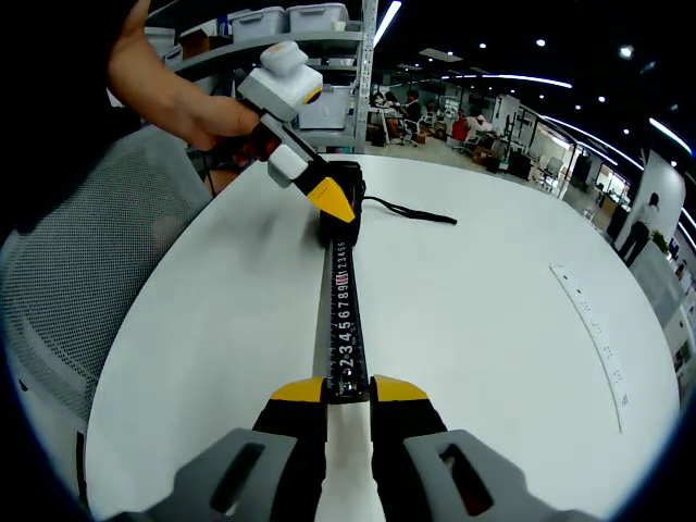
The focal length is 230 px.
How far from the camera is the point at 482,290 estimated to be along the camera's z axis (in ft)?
0.75

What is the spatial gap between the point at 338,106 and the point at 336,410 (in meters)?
1.26

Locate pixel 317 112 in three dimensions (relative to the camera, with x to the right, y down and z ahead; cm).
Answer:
(-18.5, -82.1, 99.7)

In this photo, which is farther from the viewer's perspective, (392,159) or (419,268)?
(392,159)

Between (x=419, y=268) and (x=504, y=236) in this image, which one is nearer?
(x=419, y=268)

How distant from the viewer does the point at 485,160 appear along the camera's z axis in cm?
365.1

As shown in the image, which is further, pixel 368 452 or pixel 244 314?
pixel 244 314

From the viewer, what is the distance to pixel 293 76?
17.7cm

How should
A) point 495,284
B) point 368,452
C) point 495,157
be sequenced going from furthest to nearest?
point 495,157 > point 495,284 > point 368,452

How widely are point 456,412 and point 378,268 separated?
0.16 metres

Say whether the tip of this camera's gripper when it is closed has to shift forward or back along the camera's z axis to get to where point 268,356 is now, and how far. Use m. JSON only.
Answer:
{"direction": "forward", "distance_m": 0.035}

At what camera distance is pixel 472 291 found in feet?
0.74

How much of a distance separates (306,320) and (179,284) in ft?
0.51

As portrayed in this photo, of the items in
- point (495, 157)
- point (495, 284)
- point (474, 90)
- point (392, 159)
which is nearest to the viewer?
point (495, 284)

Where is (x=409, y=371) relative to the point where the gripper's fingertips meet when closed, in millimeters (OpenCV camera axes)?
(40, 17, 34)

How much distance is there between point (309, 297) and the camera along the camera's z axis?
208 millimetres

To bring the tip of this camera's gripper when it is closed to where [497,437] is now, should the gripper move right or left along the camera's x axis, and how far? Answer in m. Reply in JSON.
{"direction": "right", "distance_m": 0.106}

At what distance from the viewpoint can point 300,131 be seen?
1054 millimetres

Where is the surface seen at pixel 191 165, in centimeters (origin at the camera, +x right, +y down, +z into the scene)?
(-29.2, -18.8, 31.3)

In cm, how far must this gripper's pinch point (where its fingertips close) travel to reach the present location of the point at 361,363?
0.7

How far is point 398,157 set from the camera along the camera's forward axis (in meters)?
3.27

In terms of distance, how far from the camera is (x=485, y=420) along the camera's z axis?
125mm

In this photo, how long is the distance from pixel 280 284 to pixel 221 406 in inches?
5.01

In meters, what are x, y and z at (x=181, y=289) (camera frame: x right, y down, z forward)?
(-0.185, 0.023, 0.198)

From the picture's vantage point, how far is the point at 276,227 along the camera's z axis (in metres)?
0.29

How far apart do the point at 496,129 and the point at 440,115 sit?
4.814 ft

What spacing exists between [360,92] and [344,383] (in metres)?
1.08
